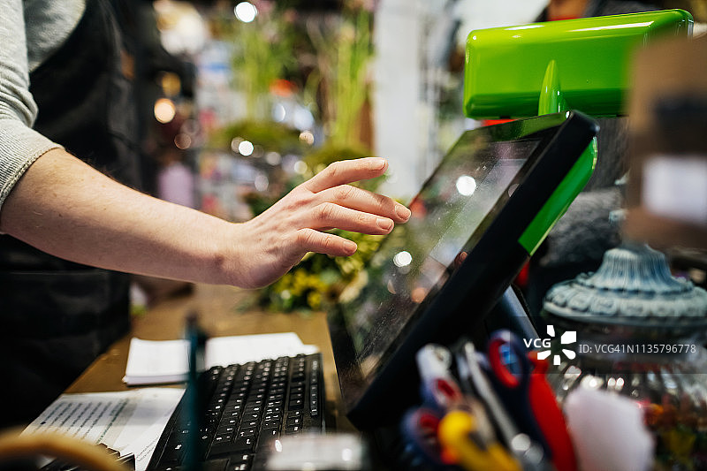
What's the spatial distance between the green plastic panel at 572,68 and the white paper at 216,353, in inches? Format: JSON
Answer:
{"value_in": 18.5}
